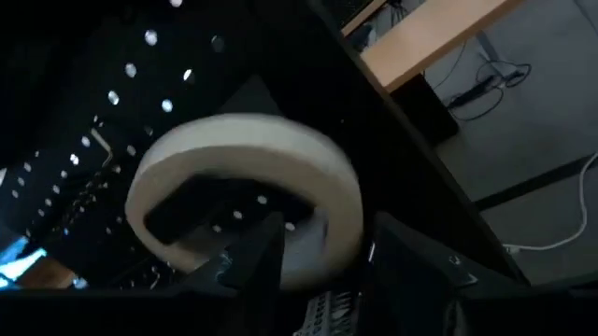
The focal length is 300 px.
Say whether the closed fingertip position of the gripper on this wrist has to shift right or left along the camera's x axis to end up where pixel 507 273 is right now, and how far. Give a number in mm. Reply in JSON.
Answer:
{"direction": "right", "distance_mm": 135}

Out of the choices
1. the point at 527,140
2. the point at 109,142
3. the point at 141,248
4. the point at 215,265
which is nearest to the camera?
the point at 215,265

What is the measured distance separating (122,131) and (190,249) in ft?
0.426

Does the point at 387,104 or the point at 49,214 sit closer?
the point at 387,104

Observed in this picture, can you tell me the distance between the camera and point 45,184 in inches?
11.67

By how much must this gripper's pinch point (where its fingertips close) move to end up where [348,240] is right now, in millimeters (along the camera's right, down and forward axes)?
(13, 17, 41)

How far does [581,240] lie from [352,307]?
132.8 centimetres

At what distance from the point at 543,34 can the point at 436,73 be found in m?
0.683

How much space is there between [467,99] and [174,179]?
7.363 ft

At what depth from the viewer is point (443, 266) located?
0.066 metres

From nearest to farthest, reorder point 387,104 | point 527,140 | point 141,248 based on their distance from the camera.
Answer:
point 387,104 → point 141,248 → point 527,140

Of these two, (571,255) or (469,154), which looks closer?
(571,255)

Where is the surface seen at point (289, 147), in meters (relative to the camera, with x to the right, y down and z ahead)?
(-0.005, -0.009, 0.120)

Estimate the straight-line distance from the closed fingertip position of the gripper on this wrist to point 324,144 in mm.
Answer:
37

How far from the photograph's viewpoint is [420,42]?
906mm

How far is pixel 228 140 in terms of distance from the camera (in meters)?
0.117

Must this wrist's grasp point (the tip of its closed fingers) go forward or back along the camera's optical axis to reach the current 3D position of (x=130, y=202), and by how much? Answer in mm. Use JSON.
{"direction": "forward", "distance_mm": 25}

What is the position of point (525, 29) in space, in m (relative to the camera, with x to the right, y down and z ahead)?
(1.622, -1.015, 2.175)

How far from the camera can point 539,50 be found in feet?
6.219

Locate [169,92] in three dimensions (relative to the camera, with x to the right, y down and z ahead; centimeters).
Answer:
(-8.6, -5.0, 19.6)

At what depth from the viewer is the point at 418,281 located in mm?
74

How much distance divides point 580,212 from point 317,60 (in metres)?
1.417

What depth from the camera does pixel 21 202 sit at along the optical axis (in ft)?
1.062

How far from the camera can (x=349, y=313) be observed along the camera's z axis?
6.31 inches

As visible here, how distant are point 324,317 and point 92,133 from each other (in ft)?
0.734

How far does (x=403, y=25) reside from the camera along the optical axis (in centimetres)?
126.4

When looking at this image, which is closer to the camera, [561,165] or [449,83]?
[561,165]
